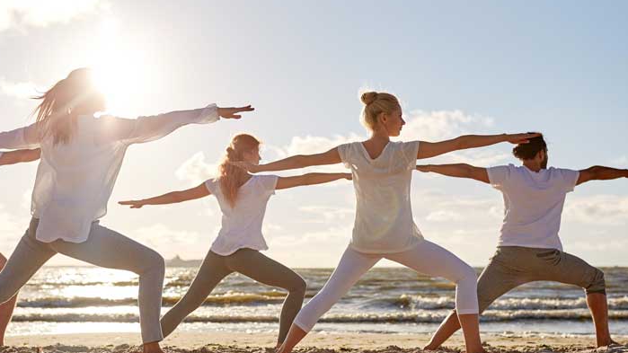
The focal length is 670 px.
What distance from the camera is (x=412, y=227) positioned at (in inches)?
199

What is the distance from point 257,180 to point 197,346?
3.02m

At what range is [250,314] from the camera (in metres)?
16.3

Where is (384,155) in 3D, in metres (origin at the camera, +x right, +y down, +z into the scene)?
(0.51, -0.15, 4.95)

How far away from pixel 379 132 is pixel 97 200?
2111 millimetres

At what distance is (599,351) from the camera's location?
18.8ft

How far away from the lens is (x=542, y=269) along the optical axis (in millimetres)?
5736

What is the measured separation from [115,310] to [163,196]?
12825 mm

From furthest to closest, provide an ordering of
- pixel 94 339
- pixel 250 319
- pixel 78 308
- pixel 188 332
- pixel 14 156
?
pixel 78 308
pixel 250 319
pixel 188 332
pixel 94 339
pixel 14 156

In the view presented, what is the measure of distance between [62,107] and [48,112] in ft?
0.37

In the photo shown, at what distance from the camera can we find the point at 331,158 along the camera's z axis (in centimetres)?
511

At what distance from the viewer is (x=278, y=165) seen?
506 cm

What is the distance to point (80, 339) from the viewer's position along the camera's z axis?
9.72 meters

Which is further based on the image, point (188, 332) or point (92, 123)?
point (188, 332)

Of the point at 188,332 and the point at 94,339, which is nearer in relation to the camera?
the point at 94,339

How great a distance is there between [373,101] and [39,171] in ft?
8.21

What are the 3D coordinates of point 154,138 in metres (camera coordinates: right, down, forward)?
(-1.12, -0.26, 4.62)

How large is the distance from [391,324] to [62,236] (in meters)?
10.6

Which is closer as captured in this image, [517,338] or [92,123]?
[92,123]

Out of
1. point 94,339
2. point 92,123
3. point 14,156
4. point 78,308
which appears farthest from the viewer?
point 78,308

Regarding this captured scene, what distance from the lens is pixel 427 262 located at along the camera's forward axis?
16.7 ft

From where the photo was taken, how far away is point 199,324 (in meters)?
13.7

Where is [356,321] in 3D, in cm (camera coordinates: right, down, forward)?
(91, 314, 1462)
